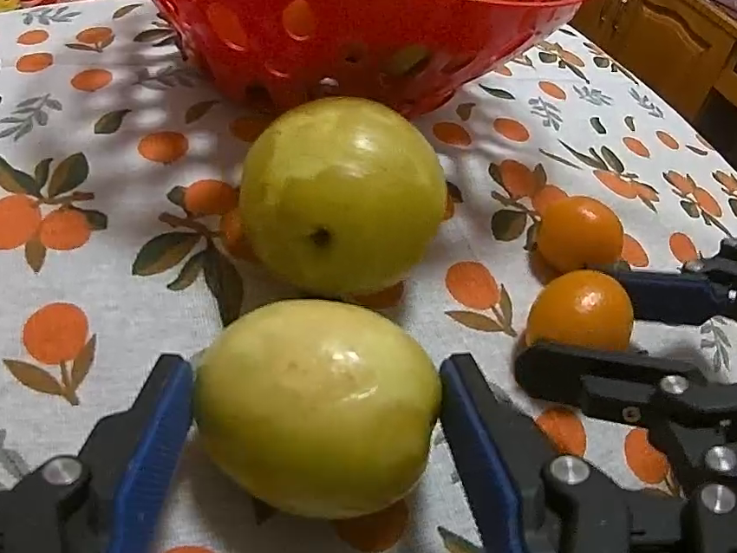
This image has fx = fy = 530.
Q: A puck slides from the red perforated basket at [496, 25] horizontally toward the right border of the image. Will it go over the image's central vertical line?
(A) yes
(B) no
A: B
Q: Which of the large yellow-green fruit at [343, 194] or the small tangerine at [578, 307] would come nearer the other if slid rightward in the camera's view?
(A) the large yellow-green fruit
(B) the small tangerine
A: A
